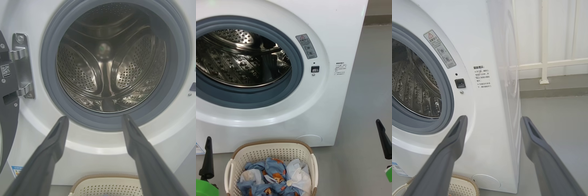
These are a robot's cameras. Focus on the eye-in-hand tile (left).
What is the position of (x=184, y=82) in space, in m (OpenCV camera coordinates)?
(0.210, -0.038, 0.319)

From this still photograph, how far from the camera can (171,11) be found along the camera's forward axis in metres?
0.23

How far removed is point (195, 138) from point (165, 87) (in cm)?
19.6

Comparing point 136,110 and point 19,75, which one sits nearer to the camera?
point 19,75

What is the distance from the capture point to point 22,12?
0.22 metres

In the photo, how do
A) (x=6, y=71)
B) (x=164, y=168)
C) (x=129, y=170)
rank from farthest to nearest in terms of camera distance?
(x=129, y=170)
(x=6, y=71)
(x=164, y=168)

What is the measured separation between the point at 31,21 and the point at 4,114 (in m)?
0.18

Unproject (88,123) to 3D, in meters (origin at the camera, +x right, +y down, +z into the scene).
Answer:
(-0.026, 0.068, 0.367)

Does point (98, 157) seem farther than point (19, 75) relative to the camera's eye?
Yes

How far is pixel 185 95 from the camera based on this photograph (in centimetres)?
33.5

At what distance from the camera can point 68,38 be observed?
0.55 metres

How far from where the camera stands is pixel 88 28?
1.728ft

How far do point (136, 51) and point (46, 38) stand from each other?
1.501 ft

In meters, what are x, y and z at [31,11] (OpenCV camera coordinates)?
(-0.116, -0.152, 0.224)

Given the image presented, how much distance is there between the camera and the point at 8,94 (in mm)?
250

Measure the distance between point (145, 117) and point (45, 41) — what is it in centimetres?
30.2

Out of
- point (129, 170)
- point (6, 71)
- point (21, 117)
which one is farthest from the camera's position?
point (129, 170)

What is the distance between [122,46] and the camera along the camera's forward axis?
0.58 metres

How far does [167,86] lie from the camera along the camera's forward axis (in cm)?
33.4

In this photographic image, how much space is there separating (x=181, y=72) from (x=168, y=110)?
0.11 m

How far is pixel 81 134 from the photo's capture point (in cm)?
38.6

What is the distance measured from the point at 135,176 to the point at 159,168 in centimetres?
45.0

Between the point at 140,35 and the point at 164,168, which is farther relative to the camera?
the point at 140,35
